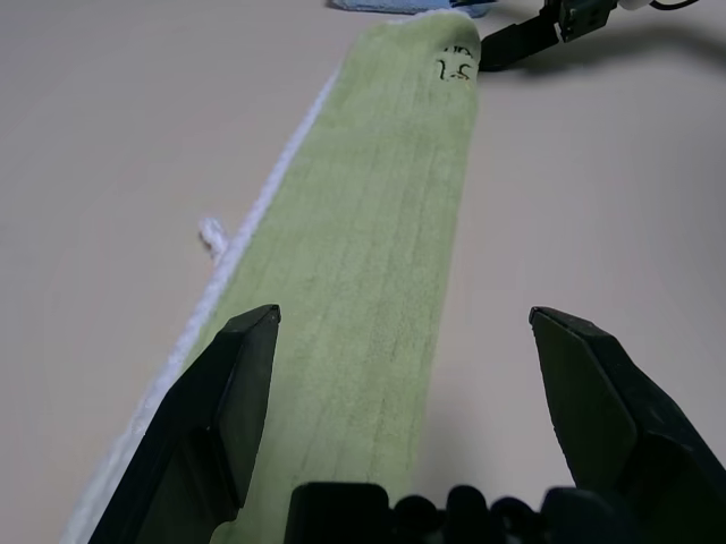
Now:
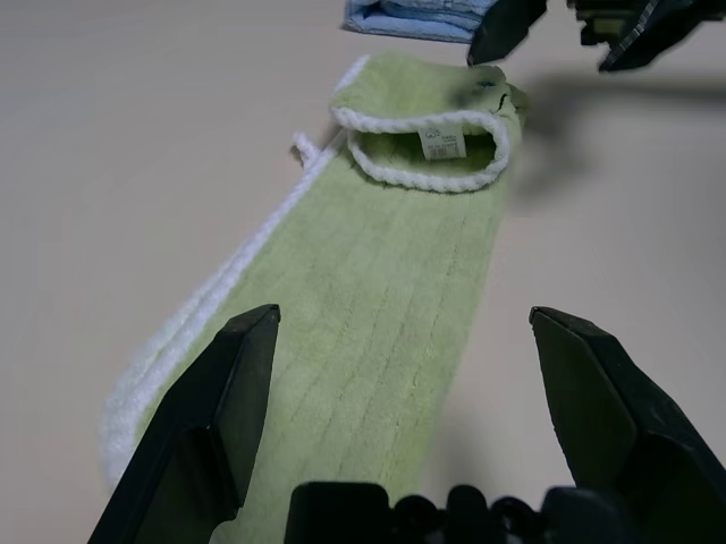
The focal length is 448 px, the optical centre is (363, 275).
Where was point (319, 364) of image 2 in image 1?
[327, 395]
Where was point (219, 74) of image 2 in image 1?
[203, 65]
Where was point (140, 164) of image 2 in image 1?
[131, 178]
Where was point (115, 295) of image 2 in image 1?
[120, 328]
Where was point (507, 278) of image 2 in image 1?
[511, 289]
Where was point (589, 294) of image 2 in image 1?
[594, 303]
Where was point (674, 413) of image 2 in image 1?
on the gripper
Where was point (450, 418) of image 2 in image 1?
[459, 446]
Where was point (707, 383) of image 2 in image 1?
[713, 396]
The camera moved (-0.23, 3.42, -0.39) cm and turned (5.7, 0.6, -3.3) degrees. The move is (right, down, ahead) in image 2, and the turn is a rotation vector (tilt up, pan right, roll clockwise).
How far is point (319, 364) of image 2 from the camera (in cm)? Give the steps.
In image 1: (327, 395)
Lens distortion: small
With the camera's turn undone = (327, 395) rotated by (-5.7, -0.6, 3.3) degrees = (313, 442)
Shift in y = 442 - 364 = 78 px
Pixels from centre = 442 - 275 = 167 px
Depth = (focal length * move down - pixels from centre * move ahead) / shift = (448 * 3.42 - 167 * (-0.39)) / 78 = (1532.16 - (-65.13)) / 78 = 1597.29 / 78 = 20.5 cm
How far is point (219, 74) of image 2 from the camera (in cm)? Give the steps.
In image 1: (203, 65)
Lens distortion: small
With the camera's turn undone = (203, 65) rotated by (-5.7, -0.6, 3.3) degrees = (215, 108)
Shift in y = 108 - 74 = 34 px
Pixels from centre = 108 - 275 = -167 px
Depth = (focal length * move down - pixels from centre * move ahead) / shift = (448 * 3.42 - (-167) * (-0.39)) / 34 = (1532.16 - 65.13) / 34 = 1467.03 / 34 = 43.1 cm
